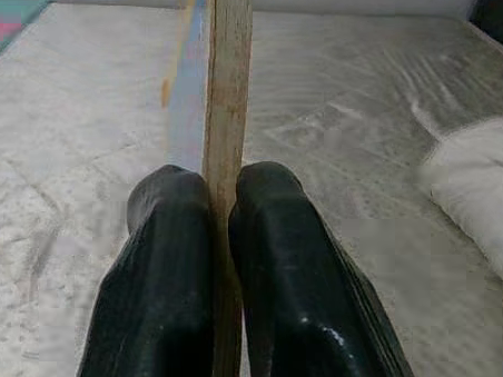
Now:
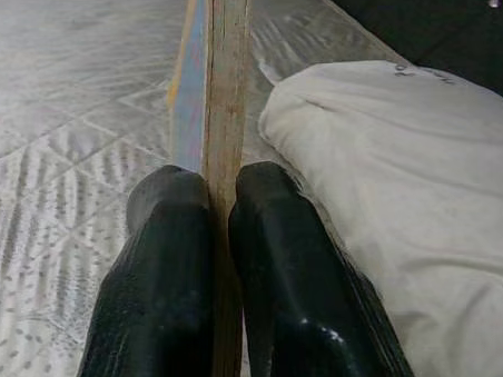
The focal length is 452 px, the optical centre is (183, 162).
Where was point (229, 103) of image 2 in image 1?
moved
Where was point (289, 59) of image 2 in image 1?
[448, 105]
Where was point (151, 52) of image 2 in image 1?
[295, 85]
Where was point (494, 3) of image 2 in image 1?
out of view
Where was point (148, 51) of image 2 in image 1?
[292, 83]
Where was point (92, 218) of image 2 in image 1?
hidden
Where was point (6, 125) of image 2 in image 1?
[154, 146]
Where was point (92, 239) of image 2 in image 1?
hidden
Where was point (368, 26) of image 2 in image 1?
out of view
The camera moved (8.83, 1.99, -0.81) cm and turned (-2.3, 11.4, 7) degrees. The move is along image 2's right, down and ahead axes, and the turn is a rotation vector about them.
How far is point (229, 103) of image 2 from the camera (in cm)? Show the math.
Match in image 1: it moved, so can't triangulate
Estimated depth ≈ 9.0 cm
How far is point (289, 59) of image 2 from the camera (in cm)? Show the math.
Match in image 1: (448, 105)
Lens distortion: small
Corrected for the turn = (448, 105) rotated by (2.3, -11.4, -7) degrees = (331, 68)
Shift in x = 331 - 289 = 42 px
Pixels from centre = 331 - 183 = 148 px
Depth = (focal length * move right - pixels from centre * move ahead) / shift = (452 * 8.83 - 148 * (-0.81)) / 42 = (3991.16 - (-119.88)) / 42 = 4111.04 / 42 = 97.9 cm
